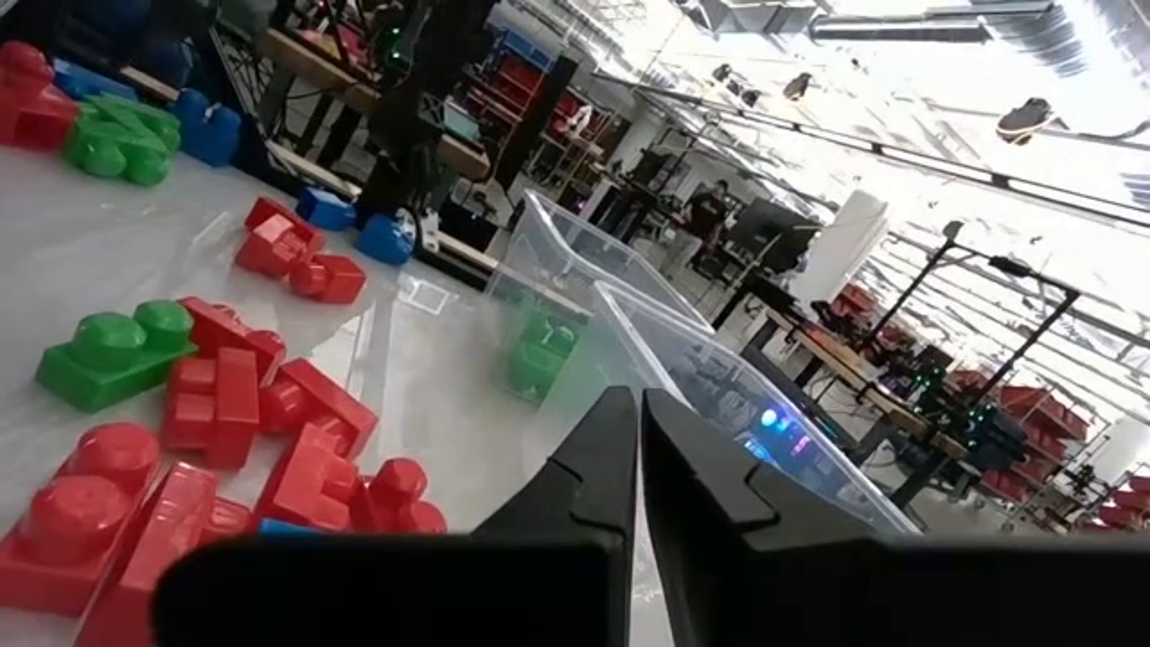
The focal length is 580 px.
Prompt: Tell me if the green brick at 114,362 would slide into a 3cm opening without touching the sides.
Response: No.

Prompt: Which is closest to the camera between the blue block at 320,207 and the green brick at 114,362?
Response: The green brick.

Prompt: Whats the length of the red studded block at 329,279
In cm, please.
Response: ~6.1cm.

